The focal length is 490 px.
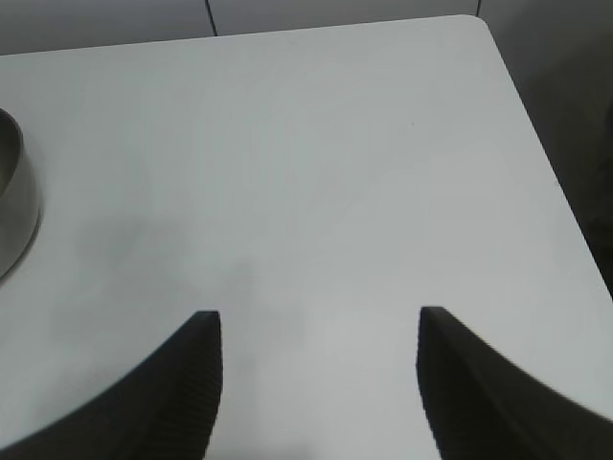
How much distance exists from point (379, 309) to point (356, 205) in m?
0.096

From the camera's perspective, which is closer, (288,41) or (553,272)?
(553,272)

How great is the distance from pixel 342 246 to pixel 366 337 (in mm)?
77

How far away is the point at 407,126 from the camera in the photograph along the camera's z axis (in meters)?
0.463

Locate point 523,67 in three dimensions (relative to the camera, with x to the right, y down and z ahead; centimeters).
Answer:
(29.2, -20.8, 67.7)

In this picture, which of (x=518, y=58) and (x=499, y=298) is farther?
(x=518, y=58)

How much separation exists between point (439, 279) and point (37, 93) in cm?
44.9

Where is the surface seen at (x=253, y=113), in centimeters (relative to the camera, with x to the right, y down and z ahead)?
(-5.6, -10.5, 48.5)

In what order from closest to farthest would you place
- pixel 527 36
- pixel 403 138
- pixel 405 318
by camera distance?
1. pixel 405 318
2. pixel 403 138
3. pixel 527 36

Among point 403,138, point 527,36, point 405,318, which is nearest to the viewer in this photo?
point 405,318

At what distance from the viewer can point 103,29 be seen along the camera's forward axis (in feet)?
2.061

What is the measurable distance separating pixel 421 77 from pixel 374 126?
9.1 centimetres

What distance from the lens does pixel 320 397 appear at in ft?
1.017

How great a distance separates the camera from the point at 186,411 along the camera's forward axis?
92mm

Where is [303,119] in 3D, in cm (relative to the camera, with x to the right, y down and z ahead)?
(-0.6, -9.7, 47.6)

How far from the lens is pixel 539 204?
0.398m

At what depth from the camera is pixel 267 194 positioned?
41.8 cm

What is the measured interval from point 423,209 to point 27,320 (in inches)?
12.18

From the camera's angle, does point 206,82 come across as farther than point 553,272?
Yes

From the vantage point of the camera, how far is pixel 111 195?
42.5 centimetres

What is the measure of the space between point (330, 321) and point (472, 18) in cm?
42.2

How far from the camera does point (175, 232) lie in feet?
1.303

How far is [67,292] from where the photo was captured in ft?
1.205
